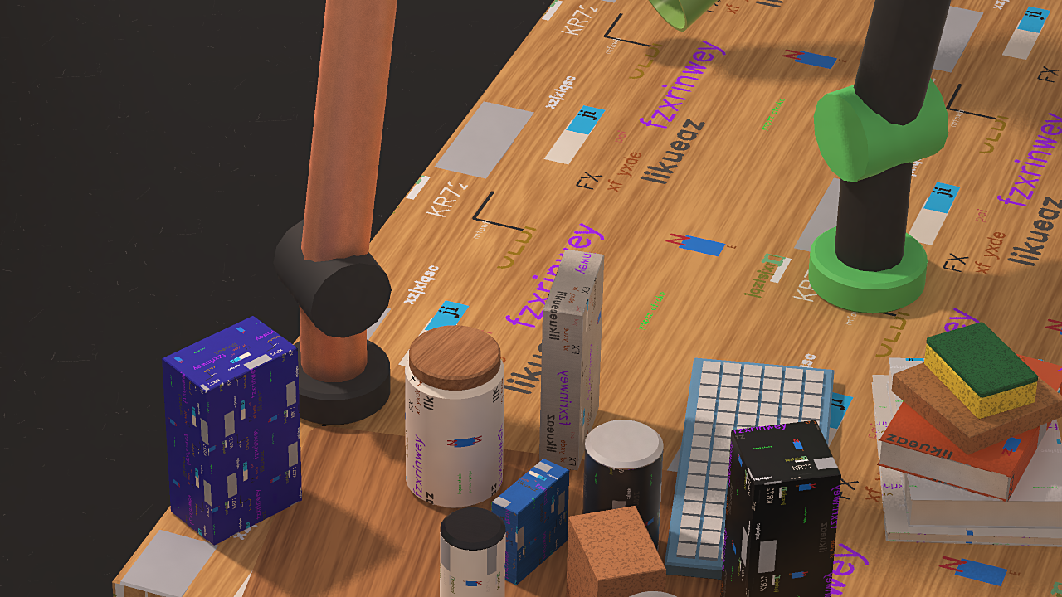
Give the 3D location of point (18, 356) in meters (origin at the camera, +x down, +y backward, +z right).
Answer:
(0.082, -4.617, -0.714)

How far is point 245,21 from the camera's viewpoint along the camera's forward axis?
17.634 ft

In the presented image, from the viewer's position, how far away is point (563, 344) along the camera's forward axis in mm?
2867

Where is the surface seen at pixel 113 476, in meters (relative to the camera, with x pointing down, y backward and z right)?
(0.236, -4.402, -0.555)

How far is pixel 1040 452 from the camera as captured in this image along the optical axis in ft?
9.561

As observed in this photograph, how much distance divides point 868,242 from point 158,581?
0.768 m

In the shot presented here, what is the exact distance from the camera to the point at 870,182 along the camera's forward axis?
10.140ft

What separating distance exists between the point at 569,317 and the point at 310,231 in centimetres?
24.6

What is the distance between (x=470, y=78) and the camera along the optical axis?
5244mm

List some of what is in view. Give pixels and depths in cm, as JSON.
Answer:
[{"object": "sponge", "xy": [981, 370], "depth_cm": 288.1}]

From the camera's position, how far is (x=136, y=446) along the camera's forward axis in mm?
4456

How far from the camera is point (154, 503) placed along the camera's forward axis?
171.52 inches

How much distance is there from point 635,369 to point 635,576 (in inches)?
16.33

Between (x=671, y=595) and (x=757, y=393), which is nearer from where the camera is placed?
(x=671, y=595)

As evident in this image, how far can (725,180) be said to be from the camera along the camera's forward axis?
3337 mm

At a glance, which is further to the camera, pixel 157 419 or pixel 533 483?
pixel 157 419

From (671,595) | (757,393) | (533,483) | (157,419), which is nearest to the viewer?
(671,595)

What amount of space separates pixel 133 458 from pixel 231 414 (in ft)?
5.493
